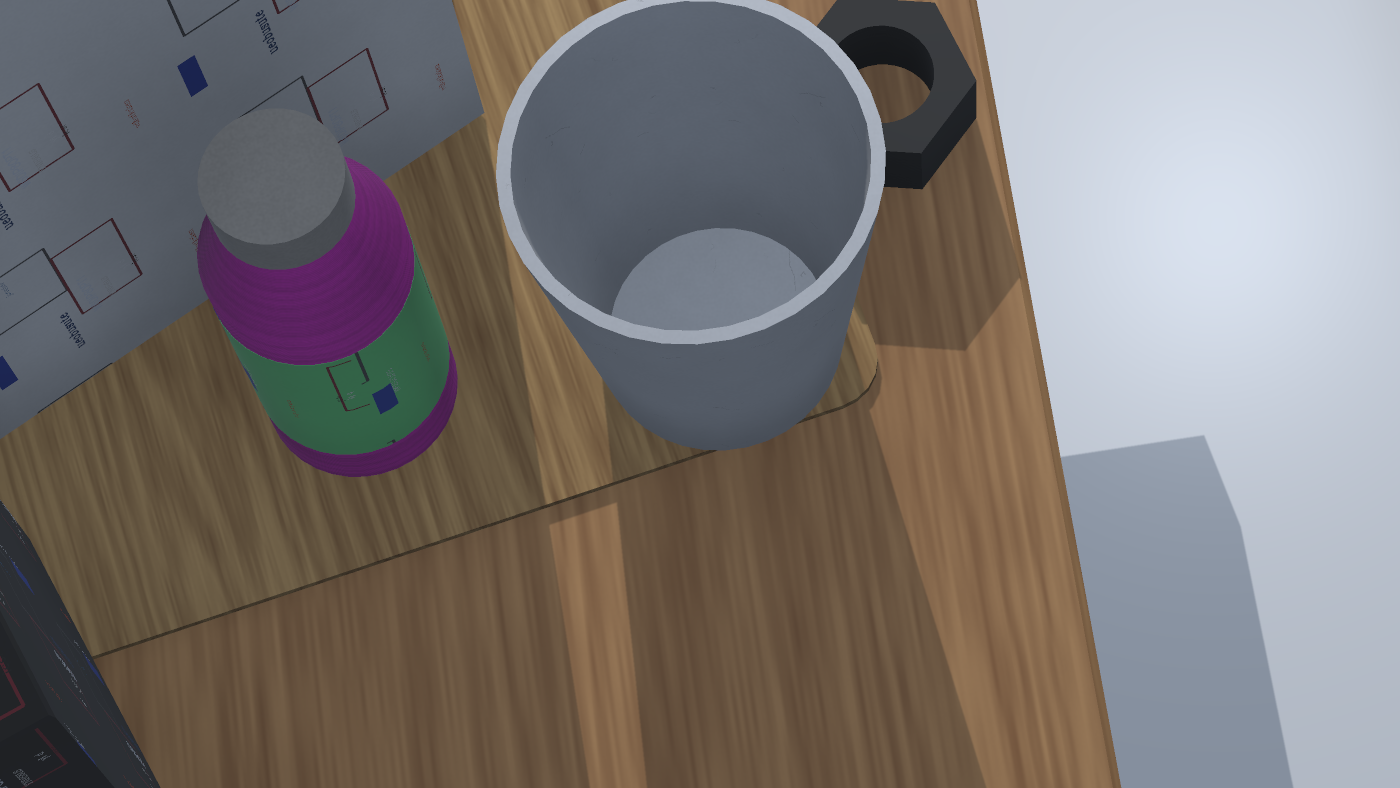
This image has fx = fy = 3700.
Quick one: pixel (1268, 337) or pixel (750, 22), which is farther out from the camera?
pixel (1268, 337)
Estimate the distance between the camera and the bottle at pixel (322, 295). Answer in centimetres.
76.0 cm
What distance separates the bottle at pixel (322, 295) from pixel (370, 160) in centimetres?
10.4 cm
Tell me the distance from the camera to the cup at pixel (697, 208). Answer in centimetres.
84.8 cm
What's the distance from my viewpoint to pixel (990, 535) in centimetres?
83.1 cm
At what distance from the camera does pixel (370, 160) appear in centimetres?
85.8 cm
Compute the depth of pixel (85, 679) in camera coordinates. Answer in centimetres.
77.4 cm
